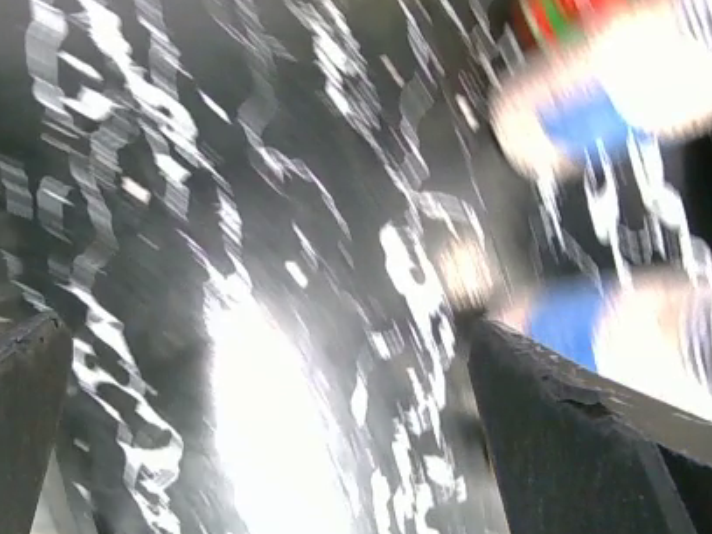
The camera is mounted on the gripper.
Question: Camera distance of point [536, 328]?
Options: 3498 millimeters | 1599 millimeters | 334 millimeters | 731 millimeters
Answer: 334 millimeters

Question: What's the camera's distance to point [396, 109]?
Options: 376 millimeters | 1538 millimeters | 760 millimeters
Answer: 376 millimeters

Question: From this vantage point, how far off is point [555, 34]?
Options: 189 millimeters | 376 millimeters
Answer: 376 millimeters

